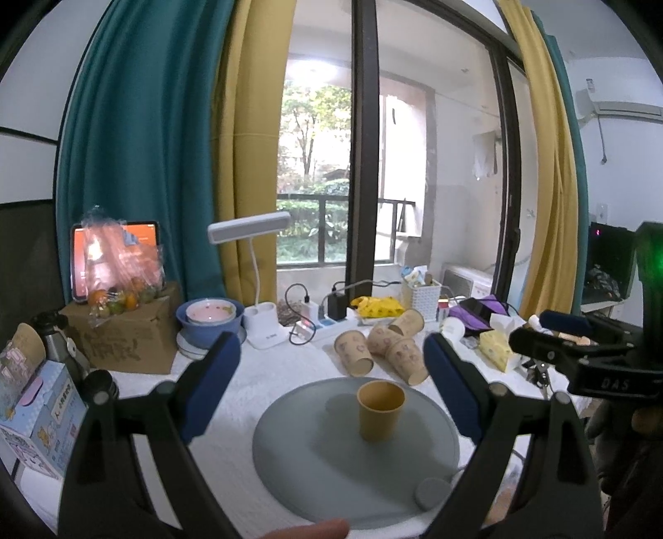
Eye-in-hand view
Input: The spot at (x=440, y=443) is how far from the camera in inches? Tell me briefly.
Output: It's 11.9 in away.
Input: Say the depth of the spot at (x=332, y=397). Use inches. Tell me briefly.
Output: The spot at (x=332, y=397) sits about 16.8 in away.
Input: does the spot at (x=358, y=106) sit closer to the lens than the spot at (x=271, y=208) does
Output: no
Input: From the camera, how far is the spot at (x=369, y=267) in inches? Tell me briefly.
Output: It's about 32.2 in away.
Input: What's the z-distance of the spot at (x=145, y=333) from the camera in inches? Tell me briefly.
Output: I'd estimate 14.9 in.
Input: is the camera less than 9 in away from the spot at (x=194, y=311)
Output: no
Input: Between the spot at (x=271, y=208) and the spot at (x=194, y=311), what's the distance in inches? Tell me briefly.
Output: 12.2 in
